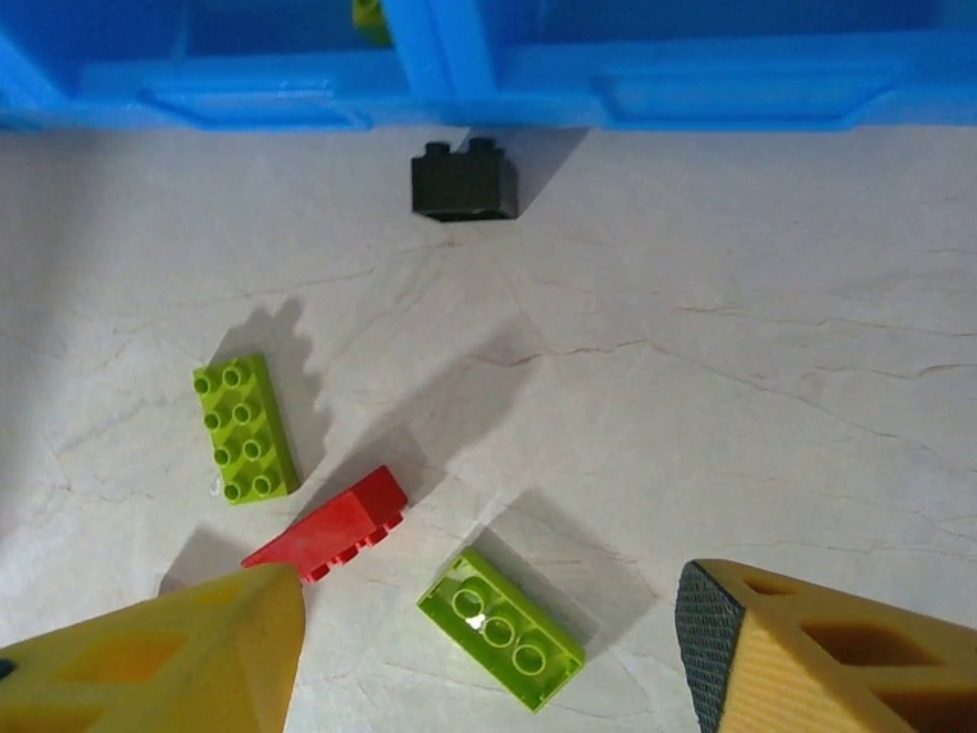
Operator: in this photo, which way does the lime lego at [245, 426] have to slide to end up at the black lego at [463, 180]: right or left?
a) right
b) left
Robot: a) right
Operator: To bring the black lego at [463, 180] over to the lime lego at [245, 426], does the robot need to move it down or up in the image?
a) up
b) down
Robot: b) down
